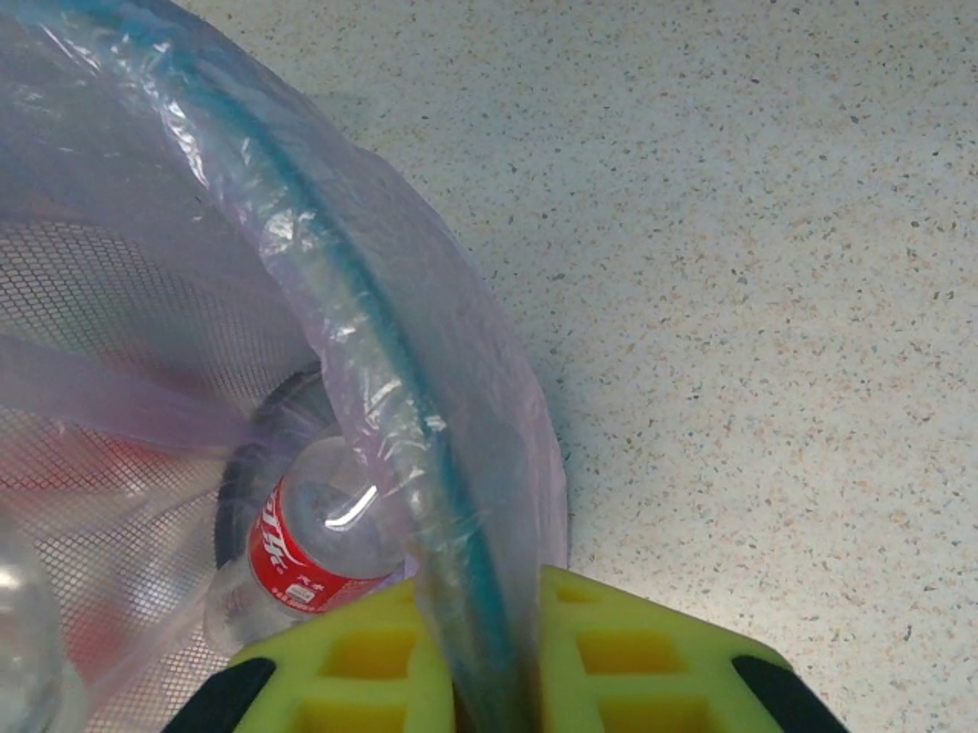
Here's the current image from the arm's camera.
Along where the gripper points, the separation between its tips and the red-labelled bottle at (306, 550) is 101 mm.
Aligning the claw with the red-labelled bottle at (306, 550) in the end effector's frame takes 71 mm left and 85 mm down.
